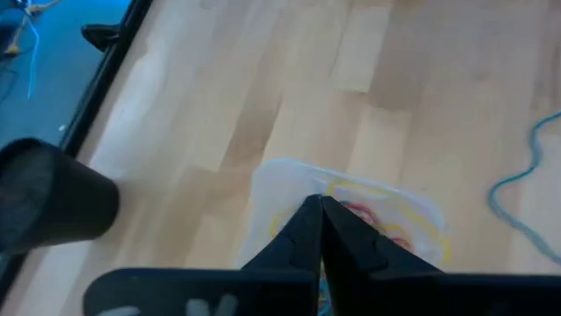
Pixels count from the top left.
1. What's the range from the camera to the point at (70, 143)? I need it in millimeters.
420mm
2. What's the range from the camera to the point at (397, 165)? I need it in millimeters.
272mm
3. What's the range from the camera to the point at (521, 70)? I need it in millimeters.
262mm
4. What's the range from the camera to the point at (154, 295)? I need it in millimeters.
36mm
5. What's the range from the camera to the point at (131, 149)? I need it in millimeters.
396mm
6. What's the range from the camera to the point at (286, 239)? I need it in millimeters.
72mm
